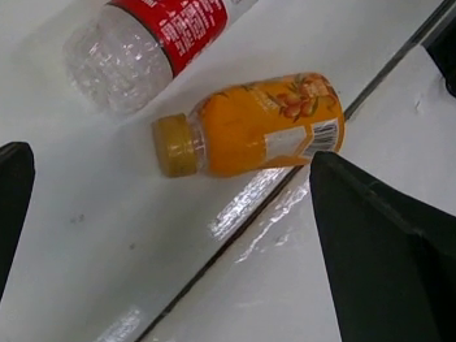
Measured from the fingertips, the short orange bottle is 17 centimeters away.
